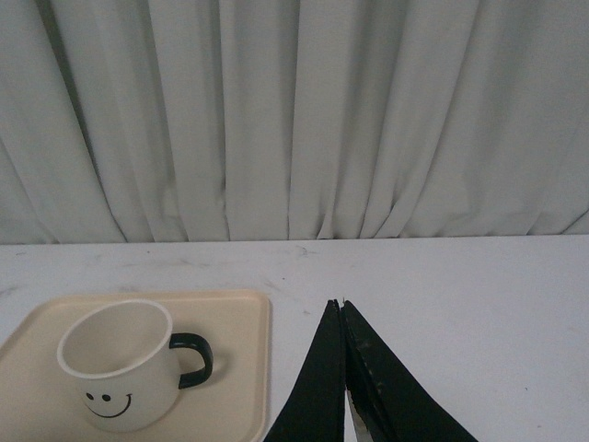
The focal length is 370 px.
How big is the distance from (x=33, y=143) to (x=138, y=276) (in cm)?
23.4

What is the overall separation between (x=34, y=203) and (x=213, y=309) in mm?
340

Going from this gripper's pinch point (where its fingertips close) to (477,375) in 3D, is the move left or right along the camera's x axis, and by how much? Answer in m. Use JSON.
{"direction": "right", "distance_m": 0.192}

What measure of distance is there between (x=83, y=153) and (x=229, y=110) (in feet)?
0.742

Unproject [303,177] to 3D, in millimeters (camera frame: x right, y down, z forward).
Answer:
(12, -71, 543)

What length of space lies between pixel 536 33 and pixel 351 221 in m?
0.348

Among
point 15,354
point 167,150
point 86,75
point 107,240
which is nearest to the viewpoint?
point 15,354

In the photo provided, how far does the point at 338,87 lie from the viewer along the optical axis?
46.1cm

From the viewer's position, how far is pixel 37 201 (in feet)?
1.837

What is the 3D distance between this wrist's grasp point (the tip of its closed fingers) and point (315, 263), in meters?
0.478

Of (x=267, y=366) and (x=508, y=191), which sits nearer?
(x=267, y=366)

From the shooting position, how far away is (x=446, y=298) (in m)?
0.507

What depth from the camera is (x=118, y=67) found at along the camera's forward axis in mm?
442

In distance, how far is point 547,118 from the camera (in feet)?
1.650

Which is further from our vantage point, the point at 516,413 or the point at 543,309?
the point at 543,309

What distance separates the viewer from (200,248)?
61.5cm

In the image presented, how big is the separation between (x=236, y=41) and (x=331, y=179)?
0.223 metres

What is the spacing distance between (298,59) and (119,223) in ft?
1.280

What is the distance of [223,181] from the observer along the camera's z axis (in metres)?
0.559

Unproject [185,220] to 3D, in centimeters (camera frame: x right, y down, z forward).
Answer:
(-17.9, -0.8, 59.7)

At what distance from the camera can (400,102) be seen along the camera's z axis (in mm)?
478

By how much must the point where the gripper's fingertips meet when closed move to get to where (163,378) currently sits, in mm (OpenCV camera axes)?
(-127, 116, 229)

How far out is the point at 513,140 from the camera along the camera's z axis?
522mm

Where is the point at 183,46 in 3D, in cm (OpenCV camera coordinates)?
(-13.3, -21.3, 43.3)

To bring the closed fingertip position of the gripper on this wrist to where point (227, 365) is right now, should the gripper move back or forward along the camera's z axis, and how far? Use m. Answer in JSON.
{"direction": "forward", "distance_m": 0.307}

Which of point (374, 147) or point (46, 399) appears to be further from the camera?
point (374, 147)

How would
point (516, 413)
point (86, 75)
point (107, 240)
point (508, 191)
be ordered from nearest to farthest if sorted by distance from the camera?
point (516, 413)
point (86, 75)
point (508, 191)
point (107, 240)
